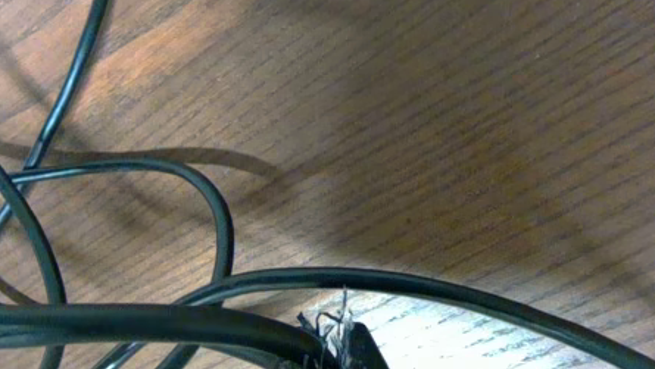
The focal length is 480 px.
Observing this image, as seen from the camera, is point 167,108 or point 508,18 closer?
point 508,18

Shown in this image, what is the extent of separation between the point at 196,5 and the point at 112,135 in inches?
2.16

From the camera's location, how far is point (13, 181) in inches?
7.00

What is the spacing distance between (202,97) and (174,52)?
0.76 inches

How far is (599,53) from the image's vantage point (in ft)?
0.410

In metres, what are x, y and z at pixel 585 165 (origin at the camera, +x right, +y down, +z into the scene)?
(0.068, -0.005, 0.126)

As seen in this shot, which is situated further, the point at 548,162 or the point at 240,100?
the point at 240,100

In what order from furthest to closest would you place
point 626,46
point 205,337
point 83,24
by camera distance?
1. point 83,24
2. point 626,46
3. point 205,337

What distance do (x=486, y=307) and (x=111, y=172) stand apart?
0.133 meters

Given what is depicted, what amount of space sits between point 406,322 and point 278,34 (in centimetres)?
9.6

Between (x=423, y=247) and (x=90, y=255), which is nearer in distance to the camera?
(x=423, y=247)

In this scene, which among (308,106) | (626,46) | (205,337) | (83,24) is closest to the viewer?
(205,337)

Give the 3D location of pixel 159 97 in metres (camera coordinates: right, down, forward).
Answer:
(-0.058, -0.030, 0.164)

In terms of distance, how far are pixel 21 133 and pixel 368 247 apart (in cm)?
14.1

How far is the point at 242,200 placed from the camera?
0.510 feet

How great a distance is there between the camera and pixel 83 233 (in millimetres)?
174

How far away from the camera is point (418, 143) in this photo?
13.9 centimetres

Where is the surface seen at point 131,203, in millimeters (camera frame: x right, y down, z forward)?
(-69, 7, 168)

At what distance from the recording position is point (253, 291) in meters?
0.147

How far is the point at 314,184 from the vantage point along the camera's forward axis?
0.148 metres

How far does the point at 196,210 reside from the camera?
0.160m

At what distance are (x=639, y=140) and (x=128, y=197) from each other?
15.8cm

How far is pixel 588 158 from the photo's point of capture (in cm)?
12.6
